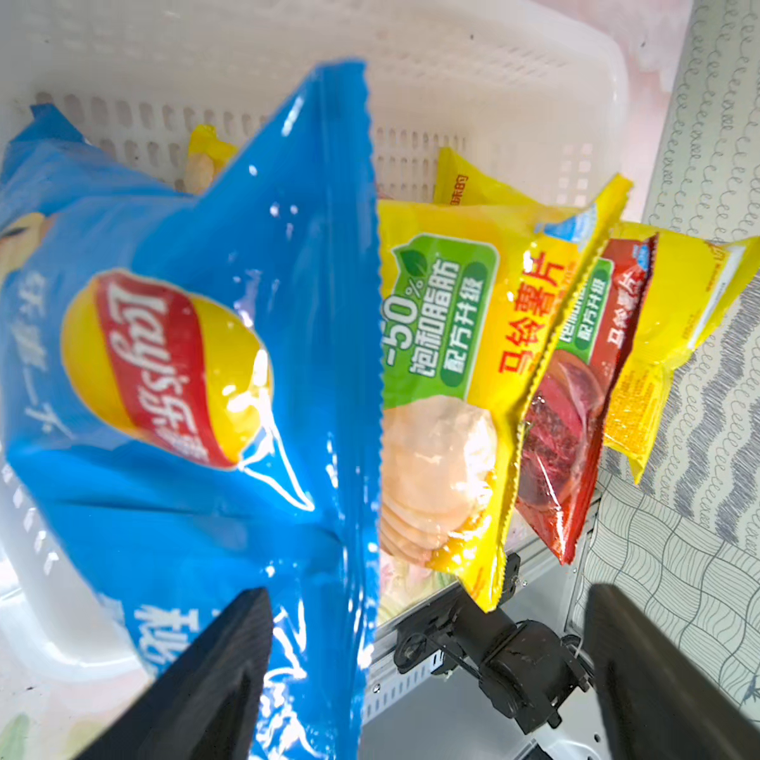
Query: Camera-to-yellow bag at (700, 273) range in millimetres?
Result: 255
Query: Where does the red bag at (569, 407) sit, left or right, with respect to the gripper?
Result: right
Query: From the wrist camera's point of view, how high or low is the yellow bag at (700, 273) relative to the gripper's aim in millimetres?
Result: 21 up
Query: To line the hand up with the white basket at (497, 80), how far left or right, and how far up or down in millimetres?
Result: 42 right, 118 up
Query: Give the horizontal offset in the image from the fingertips to the yellow bag at (700, 273). Give it in millimetres.
Result: 162 right
Query: What's the along-axis gap between the gripper tips and the red bag at (569, 407) in millimetres?
Result: 120
Query: How far forward, along the gripper's axis, is the white basket at (497, 80) from the tips of the jaws in millimetres?
Result: 240
